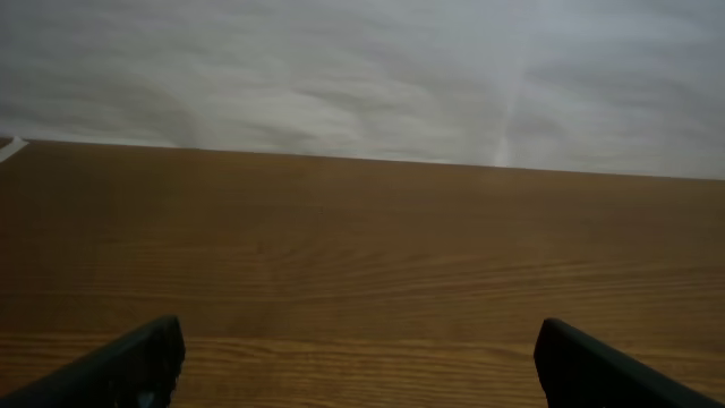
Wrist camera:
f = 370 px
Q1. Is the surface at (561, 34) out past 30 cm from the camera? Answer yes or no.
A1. Yes.

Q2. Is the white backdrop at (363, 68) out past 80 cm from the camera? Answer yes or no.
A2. No.

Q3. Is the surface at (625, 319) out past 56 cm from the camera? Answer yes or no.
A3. No.

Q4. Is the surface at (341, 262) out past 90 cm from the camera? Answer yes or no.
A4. No.

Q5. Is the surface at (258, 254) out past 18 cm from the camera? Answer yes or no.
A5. Yes.

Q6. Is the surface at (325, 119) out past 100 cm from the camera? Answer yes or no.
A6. No.

